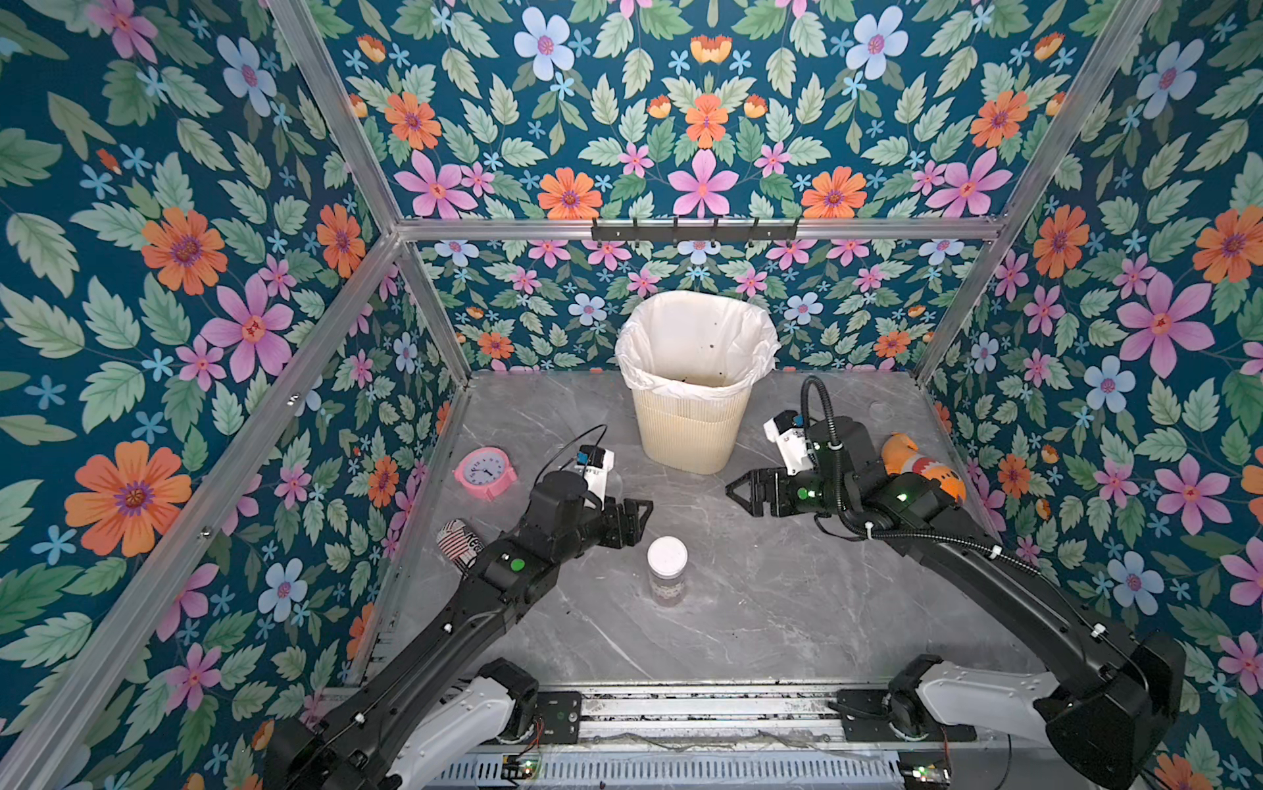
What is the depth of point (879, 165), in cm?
86.4
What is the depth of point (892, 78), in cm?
76.3
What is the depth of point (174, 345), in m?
0.552
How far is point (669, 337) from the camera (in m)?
0.987
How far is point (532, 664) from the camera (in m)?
0.808
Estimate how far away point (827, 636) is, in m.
0.832
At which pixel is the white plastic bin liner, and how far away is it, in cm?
(694, 345), 99.3 cm
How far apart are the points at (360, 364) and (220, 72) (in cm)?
43.5
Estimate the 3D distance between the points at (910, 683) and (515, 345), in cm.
104.0
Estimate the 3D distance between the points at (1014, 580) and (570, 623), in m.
0.670
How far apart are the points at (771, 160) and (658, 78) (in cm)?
23.6
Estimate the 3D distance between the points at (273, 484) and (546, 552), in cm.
44.4
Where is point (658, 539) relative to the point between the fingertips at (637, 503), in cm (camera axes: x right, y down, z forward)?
3.4, 5.7, -0.7
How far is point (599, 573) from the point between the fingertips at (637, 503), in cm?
21.4
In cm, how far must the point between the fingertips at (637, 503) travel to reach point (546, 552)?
22.1
